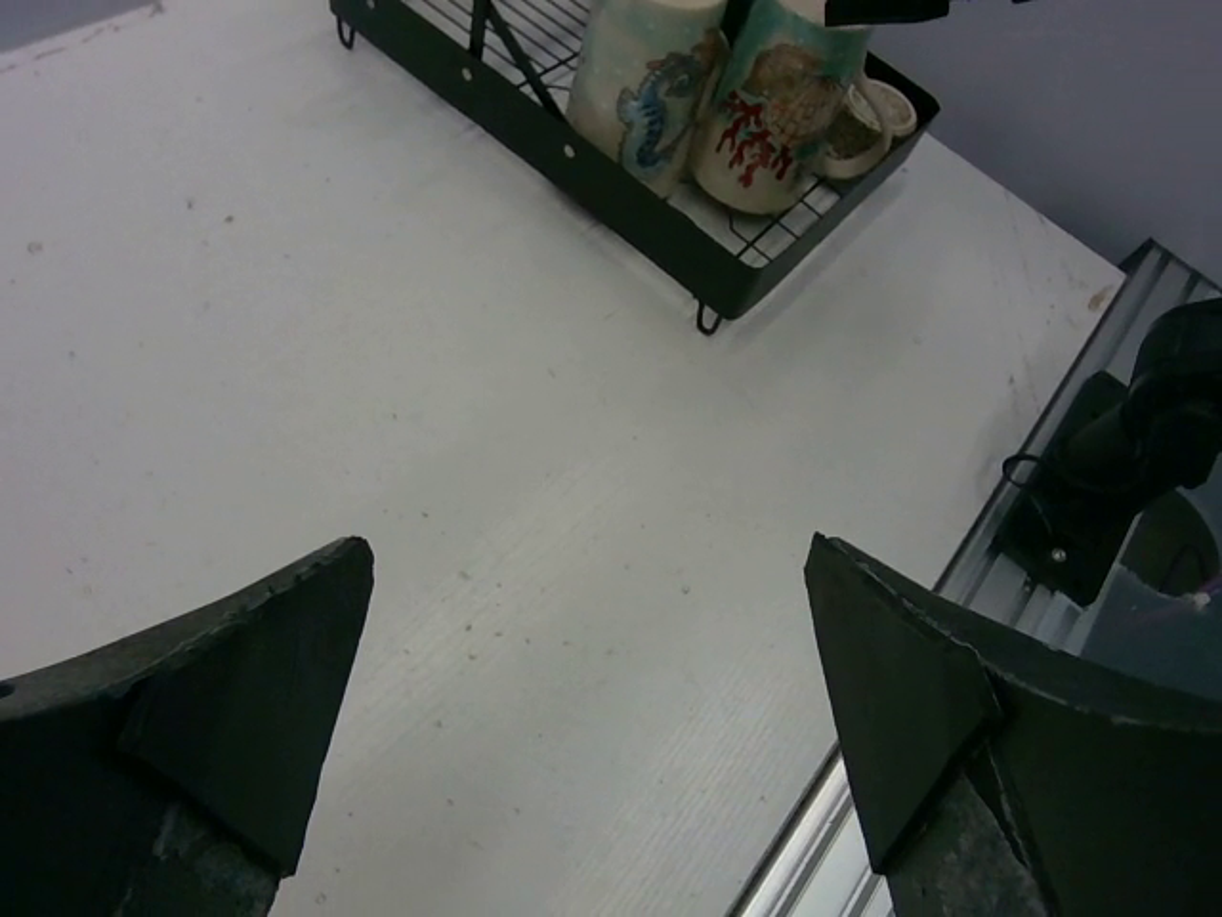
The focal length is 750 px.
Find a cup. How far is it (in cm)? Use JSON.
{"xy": [652, 58], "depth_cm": 42.9}
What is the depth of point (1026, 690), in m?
0.077
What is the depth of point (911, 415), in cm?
52.5
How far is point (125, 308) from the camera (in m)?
0.433
